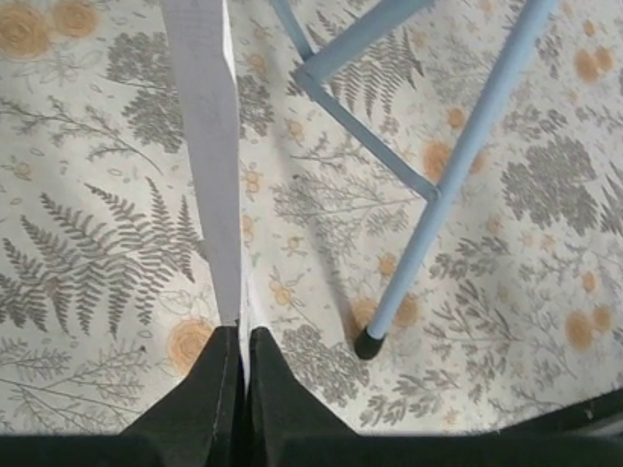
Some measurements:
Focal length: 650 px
(1) Between point (x=449, y=432) and point (x=584, y=384), what's the distance, in cm?
Solution: About 18.4 centimeters
(2) Range to point (x=449, y=432), in cm?
Solution: About 54.0 centimeters
(3) Depth-wise, point (x=544, y=269) or point (x=262, y=21): which comes first?
Solution: Point (x=262, y=21)
(4) how far apart point (x=262, y=21) and point (x=544, y=269)
Use cm.
Solution: About 35.6 centimeters
(5) Is the distance from the camera to point (x=584, y=384) smaller than the distance from the camera to point (x=370, y=357)?
Solution: No
(6) Find the depth of point (x=126, y=179). Use cm.
Solution: About 42.9 centimeters
